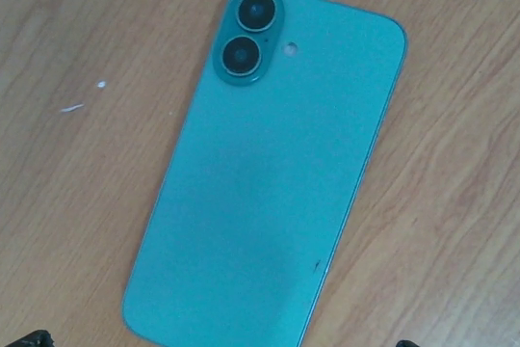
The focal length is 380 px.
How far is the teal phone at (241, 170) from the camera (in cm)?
14.8
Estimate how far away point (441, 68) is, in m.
0.144
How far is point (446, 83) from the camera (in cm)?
14.3
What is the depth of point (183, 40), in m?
0.158
